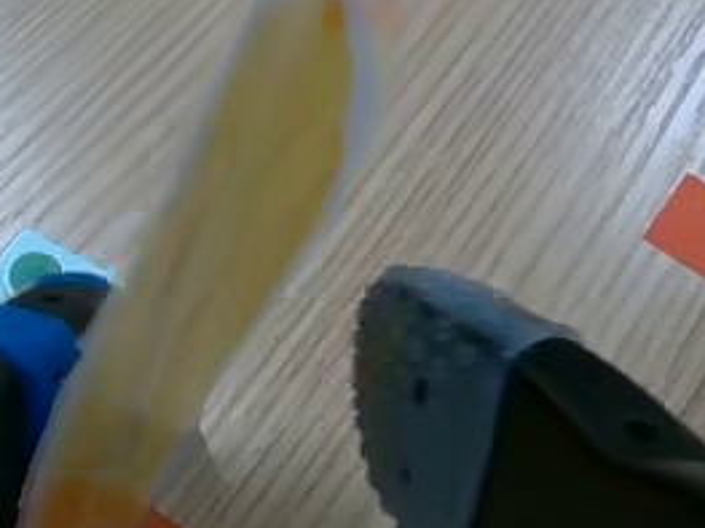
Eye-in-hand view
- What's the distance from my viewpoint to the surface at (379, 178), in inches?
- Approx. 8.0 in
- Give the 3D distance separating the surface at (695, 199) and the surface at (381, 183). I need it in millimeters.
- Approx. 60 mm
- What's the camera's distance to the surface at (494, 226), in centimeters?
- Approx. 20.4 cm
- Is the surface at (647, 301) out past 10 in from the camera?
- No
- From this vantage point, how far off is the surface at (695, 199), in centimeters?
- Approx. 21.5 cm
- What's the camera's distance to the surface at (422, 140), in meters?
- Approx. 0.210 m
